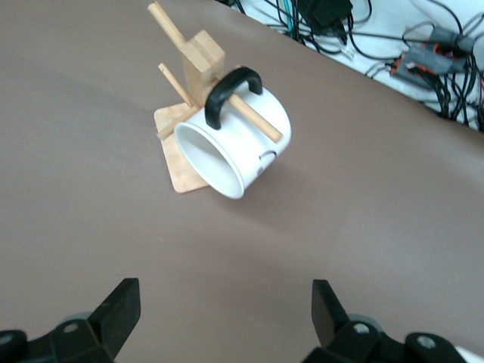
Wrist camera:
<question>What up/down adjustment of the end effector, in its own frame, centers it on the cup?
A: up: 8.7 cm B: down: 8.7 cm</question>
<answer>A</answer>
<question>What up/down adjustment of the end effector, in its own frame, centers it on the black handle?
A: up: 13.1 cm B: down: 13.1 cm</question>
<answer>A</answer>
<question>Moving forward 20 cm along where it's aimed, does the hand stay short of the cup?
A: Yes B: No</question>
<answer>B</answer>
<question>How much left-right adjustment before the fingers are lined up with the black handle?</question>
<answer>Left: 0.7 cm.</answer>
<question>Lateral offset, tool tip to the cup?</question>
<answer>Left: 0.8 cm.</answer>
